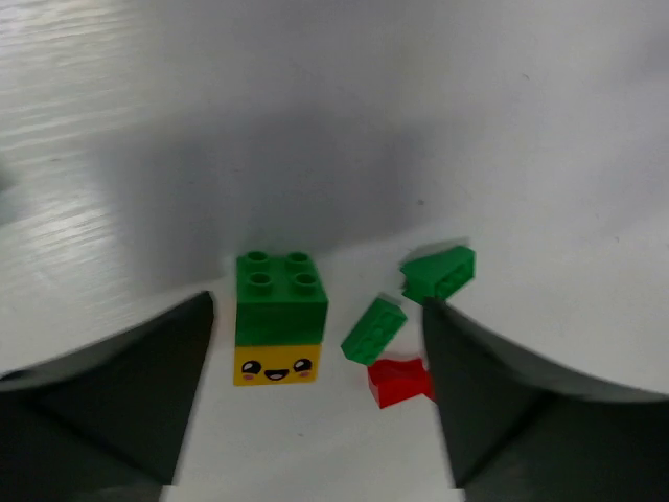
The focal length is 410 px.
<question>In the camera image, is it false that the green lego at (282, 298) isn't on the red lego at (395, 381)'s right?</question>
<answer>no</answer>
<question>In a depth map where nearer surfaces are rendered brighter, which of the red lego at (395, 381) or the green lego at (282, 298) would appear brighter?</question>
<answer>the green lego</answer>
<question>After releasing the green lego at (282, 298), which way in the camera image should the wrist move to get to the green brick at (435, 276), left or right?</question>
<answer>right</answer>
<question>If a level laser beam moves upward across the image from its bottom, which of the green lego at (282, 298) or the red lego at (395, 381) does it cross first?</question>
<answer>the red lego</answer>
<question>If you swept your gaze across the photo from one side edge to the other, which edge, left or right, should you start from to reach the green brick at (435, 276) as early as possible?</question>
<answer>right</answer>
<question>Suppose a depth sensor read the green lego at (282, 298) as exactly as far away as the red lego at (395, 381), and the reading for the red lego at (395, 381) was accurate. Was the reading for the green lego at (282, 298) too low or too high?</question>
<answer>too high</answer>
